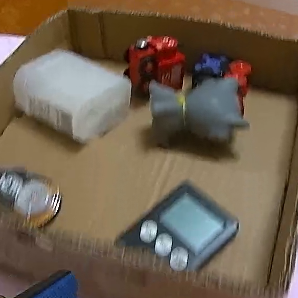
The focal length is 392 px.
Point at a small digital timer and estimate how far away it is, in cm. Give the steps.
Location: (184, 224)
Edge pixels: (152, 207), (208, 263)
Size in pixels = sqrt((208 - 152)^2 + (263 - 207)^2) = 79 px
True size: about 5.3 cm
Distance from the camera = focal length * true size / size in pixels = 392 * 5.3 / 79 = 26.3 cm
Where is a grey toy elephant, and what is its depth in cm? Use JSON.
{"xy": [196, 109], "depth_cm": 28.6}
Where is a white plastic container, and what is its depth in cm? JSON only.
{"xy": [71, 101], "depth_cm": 27.7}
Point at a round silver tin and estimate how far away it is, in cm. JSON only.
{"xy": [21, 187], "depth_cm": 25.5}
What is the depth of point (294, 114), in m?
0.347
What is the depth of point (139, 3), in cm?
50.0
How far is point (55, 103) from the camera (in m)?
0.280
